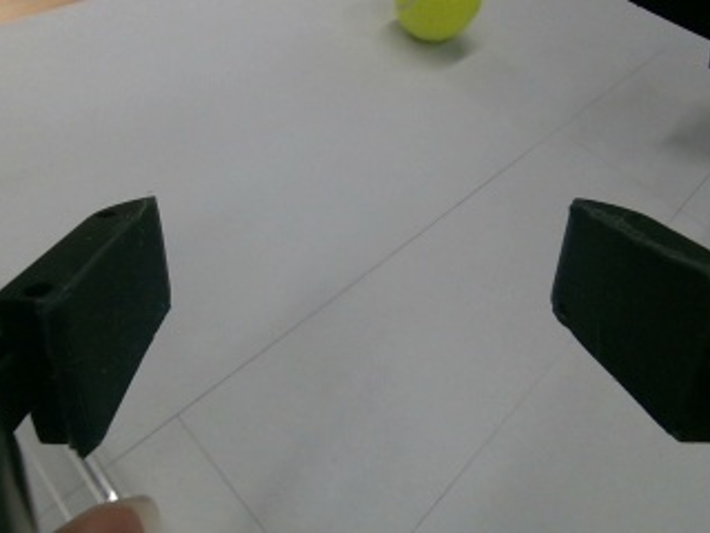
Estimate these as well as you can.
For the point at (524, 205) and the point at (666, 409), whose distance to the camera is larger?
the point at (524, 205)
Can you tell how far the point at (247, 305) is from the camera, in millimetres?
218 mm
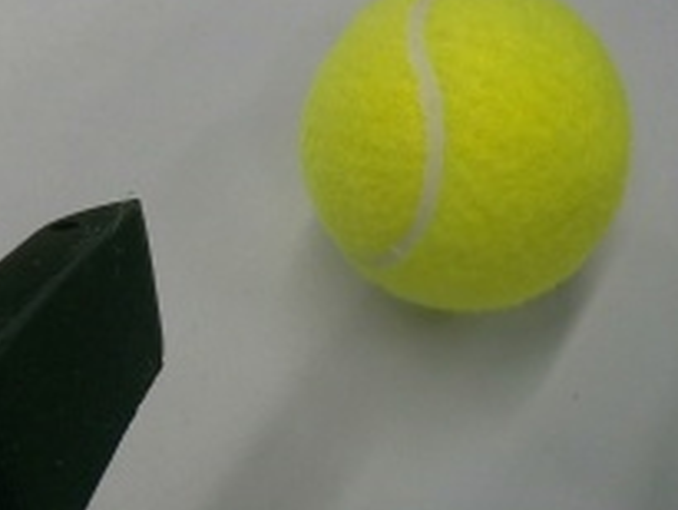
For the point at (77, 385) and the point at (467, 289), whose distance to the camera is larger?
the point at (467, 289)
Can you tell how far the point at (610, 303) is from the camera, in millimetres?
170 mm
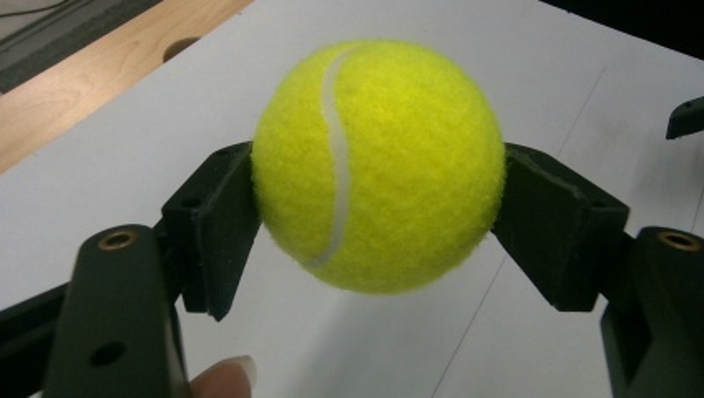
For the point at (334, 158) and the point at (298, 312), whose distance to the camera is larger?
the point at (298, 312)
Can you tell how far the point at (83, 282) is from the camera, in millimetres?
62 mm
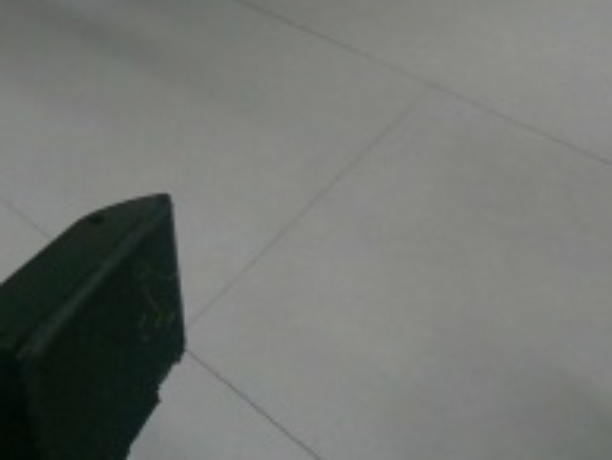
For the point at (150, 160) and the point at (239, 375), whose distance to the camera is larger?
the point at (150, 160)
Can you tell how far the point at (306, 309) is from the camera, in millimetres?
153 mm
